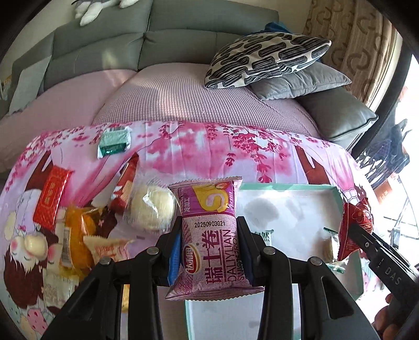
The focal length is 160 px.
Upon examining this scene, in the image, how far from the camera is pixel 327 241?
0.21 m

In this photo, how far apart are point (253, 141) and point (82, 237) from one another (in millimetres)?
343

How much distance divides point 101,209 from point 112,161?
0.10m

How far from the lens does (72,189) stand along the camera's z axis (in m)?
0.20

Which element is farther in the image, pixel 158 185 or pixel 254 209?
pixel 254 209

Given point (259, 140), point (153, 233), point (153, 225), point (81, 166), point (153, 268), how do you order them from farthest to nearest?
point (259, 140), point (81, 166), point (153, 233), point (153, 225), point (153, 268)

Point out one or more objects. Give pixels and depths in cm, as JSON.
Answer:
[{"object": "purple swiss roll pack", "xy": [208, 235], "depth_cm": 9.6}]

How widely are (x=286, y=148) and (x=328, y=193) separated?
0.14 meters

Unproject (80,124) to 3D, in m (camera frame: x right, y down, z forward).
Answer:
(-0.385, -0.167, 0.344)

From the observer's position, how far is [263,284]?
0.214ft

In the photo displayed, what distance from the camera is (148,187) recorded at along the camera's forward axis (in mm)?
173

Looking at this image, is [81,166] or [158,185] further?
[81,166]

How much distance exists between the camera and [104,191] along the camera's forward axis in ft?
0.71

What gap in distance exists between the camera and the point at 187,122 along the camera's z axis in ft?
1.10

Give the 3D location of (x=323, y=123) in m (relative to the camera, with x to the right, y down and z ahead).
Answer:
(0.401, -0.199, 0.433)

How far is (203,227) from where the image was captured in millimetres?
100

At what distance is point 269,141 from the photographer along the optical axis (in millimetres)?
333

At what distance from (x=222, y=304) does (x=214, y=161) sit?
0.729 ft
